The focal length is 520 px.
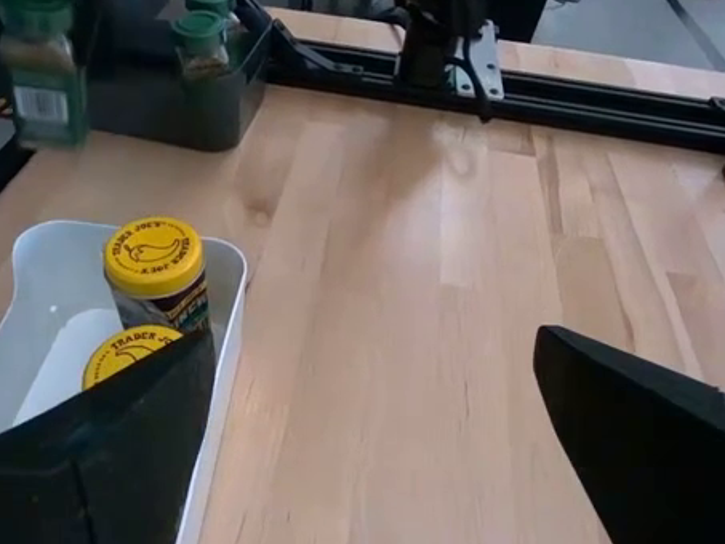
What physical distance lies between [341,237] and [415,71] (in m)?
0.23

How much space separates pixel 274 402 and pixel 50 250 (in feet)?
0.55

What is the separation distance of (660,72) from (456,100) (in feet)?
1.03

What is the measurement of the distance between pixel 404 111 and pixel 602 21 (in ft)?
9.39

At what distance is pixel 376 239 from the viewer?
43.6 cm

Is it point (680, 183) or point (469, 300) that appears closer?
point (469, 300)

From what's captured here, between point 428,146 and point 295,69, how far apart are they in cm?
17.2

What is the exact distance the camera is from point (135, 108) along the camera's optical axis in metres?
0.45

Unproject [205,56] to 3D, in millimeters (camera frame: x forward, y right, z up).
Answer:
(417, -130, 178)

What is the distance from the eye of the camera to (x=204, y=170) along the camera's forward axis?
1.522 ft

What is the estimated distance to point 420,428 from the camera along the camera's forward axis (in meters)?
0.33

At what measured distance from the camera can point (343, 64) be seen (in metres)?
0.58

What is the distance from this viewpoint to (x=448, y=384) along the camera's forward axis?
35.6 cm

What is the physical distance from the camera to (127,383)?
0.253 feet

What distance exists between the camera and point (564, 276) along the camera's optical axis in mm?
436

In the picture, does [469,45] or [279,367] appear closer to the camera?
[279,367]

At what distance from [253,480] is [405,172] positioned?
31.2cm

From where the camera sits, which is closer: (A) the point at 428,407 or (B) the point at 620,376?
(B) the point at 620,376

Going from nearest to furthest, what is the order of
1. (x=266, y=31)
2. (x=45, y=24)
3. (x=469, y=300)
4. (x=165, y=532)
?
(x=165, y=532) → (x=45, y=24) → (x=469, y=300) → (x=266, y=31)

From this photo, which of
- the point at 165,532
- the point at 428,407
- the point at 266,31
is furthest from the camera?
the point at 266,31

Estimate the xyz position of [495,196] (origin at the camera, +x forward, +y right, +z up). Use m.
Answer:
(0.491, 0.121, 0.070)

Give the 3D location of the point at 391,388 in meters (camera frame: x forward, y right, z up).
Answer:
(0.348, 0.018, -0.077)

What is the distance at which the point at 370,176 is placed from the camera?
486mm
